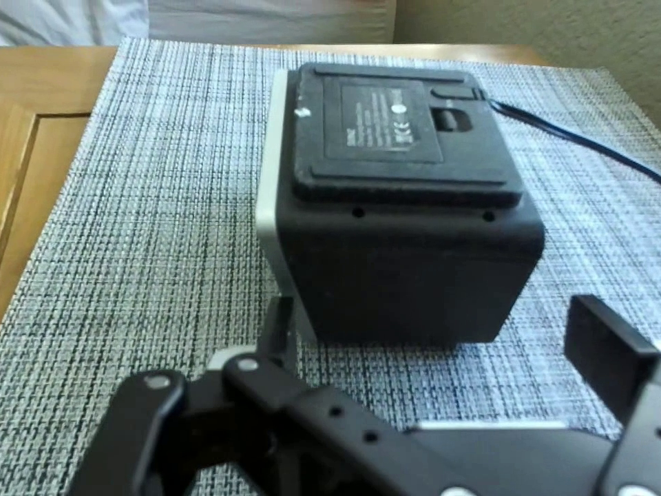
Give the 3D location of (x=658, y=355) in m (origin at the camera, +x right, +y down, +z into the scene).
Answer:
(0.079, 0.026, 0.121)

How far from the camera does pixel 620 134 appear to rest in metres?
0.300

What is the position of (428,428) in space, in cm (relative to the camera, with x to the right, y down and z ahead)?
(1.9, 3.5, 9.6)

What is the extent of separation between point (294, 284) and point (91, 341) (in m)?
0.074

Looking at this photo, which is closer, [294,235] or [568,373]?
[294,235]

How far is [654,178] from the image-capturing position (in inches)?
10.69

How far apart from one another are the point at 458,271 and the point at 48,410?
0.426ft

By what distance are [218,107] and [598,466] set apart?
24.3 centimetres

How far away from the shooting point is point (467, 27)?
1.921 feet

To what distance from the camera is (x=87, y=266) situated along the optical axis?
0.191 meters

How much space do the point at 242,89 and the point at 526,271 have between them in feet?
0.655

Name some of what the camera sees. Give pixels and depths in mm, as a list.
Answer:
- printed label [374, 120]: 161 mm
- grey mat [169, 206]: 218 mm

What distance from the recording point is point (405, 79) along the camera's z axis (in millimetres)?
182

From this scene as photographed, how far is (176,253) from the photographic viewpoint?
0.200 m

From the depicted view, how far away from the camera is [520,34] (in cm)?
50.8

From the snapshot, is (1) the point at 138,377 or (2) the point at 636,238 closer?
(1) the point at 138,377

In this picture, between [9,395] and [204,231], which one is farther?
[204,231]

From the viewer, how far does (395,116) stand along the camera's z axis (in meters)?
0.164
